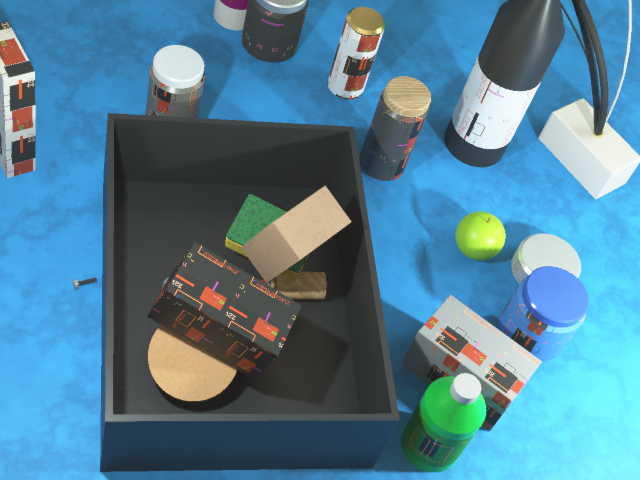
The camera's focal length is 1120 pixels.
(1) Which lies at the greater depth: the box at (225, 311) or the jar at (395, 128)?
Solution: the jar
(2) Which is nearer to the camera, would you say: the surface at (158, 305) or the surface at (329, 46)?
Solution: the surface at (158, 305)
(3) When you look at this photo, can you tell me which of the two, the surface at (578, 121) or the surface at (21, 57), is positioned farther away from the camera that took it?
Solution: the surface at (578, 121)
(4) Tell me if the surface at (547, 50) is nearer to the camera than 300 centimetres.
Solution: yes
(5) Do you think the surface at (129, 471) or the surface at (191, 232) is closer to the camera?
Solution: the surface at (129, 471)
